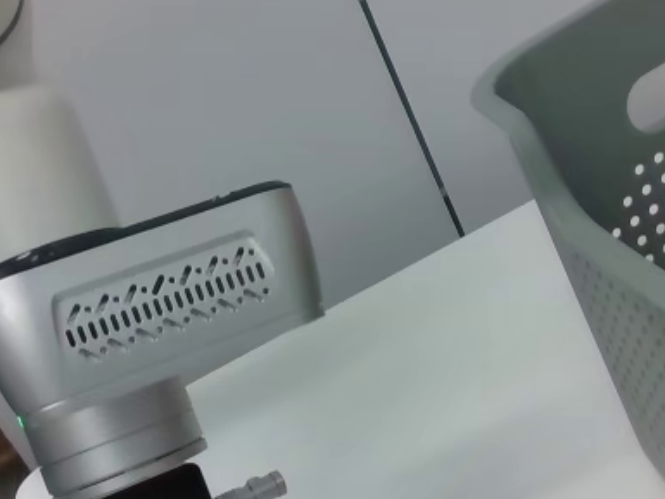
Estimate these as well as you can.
Need depth of the spot at (406, 38) from the camera.
Roughly 76.1 centimetres
Please identify which of the spot at (59, 273) and the spot at (626, 494) is nearest the camera.
The spot at (59, 273)
Compare the spot at (247, 114) with the spot at (646, 315): which one is closer to the camera?
The spot at (646, 315)
Camera distance of the spot at (12, 223)?
Roughly 37.2 centimetres
80 centimetres: is the spot at (503, 366) farther than that from the camera?
Nope
Determine the distance from the spot at (247, 114) to the spot at (503, 366).
Roughly 27.5 centimetres
What distance is there between the spot at (12, 223) and the spot at (406, 38)?
Roughly 44.6 centimetres
